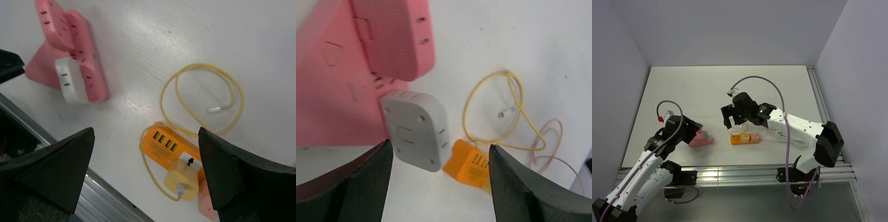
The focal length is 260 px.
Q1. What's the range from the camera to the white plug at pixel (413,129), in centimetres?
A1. 19.9

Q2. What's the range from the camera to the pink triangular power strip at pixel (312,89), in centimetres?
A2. 17.0

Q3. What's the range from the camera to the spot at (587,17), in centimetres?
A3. 46.3

